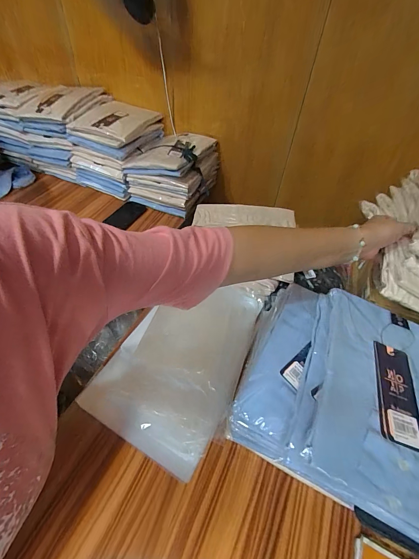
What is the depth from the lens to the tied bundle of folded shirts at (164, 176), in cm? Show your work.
Opposite edges: (122, 167), (218, 167)
Real size across the view ≈ 32.2 cm
Size in pixels = 218 - 122 = 96 px
Focal length ≈ 280 px
Depth = focal length · real size / size in pixels = 280 · 32.2 / 96 = 93.9 cm
